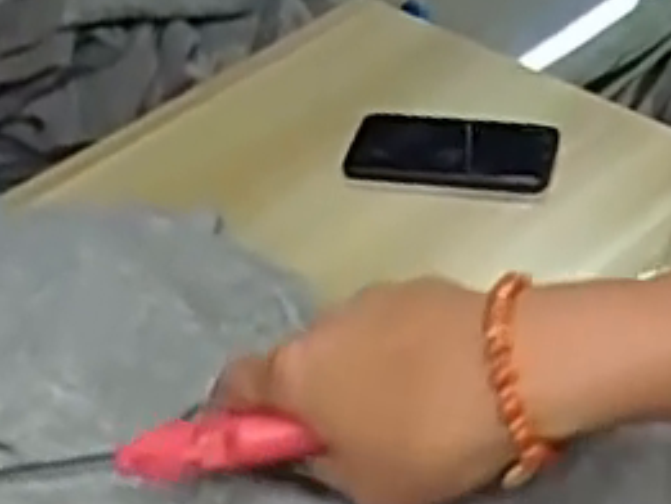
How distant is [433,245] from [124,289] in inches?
11.95

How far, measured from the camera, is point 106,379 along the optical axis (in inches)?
29.57

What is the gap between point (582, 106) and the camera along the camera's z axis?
1100 mm

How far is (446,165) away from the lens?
1.057m

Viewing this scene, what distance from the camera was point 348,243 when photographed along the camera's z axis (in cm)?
106.3

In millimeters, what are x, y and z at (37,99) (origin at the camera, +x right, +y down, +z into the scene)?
(-318, -165, 1562)

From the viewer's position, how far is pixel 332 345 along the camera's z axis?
1.529 ft

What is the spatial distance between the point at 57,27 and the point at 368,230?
60.7cm

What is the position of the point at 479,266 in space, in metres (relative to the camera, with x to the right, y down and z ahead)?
(0.106, 0.010, 1.050)

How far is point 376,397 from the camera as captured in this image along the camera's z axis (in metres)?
0.454

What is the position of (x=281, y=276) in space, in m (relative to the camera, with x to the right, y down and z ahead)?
(-0.032, 0.014, 0.880)

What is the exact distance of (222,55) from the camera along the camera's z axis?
5.585 ft

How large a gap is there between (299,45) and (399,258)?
0.700ft

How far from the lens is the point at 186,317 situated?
2.698 feet

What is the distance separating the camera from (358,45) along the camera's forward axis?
3.809 ft

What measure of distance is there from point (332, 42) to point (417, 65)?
0.072m
